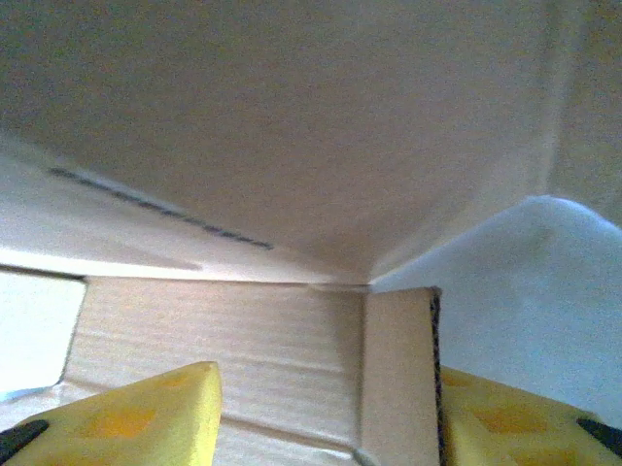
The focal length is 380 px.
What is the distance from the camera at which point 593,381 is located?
0.298 ft

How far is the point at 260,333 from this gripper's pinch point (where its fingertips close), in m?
0.046

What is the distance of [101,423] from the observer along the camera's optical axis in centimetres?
6.8

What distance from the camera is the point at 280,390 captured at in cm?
12.7

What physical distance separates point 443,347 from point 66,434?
90mm

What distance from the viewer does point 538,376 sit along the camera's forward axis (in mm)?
96

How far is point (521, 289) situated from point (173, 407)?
0.293 feet

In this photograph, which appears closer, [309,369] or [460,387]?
[460,387]

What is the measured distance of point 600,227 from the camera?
97 mm

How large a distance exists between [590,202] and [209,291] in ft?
0.418

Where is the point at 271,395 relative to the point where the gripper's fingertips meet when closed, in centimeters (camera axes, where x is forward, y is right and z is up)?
(3.5, -1.4, -1.8)

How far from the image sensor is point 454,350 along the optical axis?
106mm

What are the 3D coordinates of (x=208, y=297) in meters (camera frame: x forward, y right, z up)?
(0.149, -0.040, -0.024)

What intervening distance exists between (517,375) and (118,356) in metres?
0.154

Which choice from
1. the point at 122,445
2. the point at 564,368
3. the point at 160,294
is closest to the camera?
the point at 122,445

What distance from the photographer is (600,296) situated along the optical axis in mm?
94

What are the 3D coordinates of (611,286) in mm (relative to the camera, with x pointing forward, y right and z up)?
(93, 74, -12)

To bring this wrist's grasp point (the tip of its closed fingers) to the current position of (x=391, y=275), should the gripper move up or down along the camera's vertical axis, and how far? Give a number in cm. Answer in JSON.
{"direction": "up", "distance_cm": 2.3}

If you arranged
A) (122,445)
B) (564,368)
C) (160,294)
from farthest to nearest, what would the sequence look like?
(160,294)
(564,368)
(122,445)

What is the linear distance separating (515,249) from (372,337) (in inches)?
1.85

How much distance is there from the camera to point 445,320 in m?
0.109

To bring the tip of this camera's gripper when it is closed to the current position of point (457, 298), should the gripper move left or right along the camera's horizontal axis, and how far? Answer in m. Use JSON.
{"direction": "right", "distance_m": 0.041}

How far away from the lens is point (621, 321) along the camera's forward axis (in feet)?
0.298

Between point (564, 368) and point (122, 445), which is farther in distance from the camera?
point (564, 368)

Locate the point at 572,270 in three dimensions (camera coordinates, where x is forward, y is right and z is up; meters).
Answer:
(0.097, 0.067, -0.009)

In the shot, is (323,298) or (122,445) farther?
(323,298)
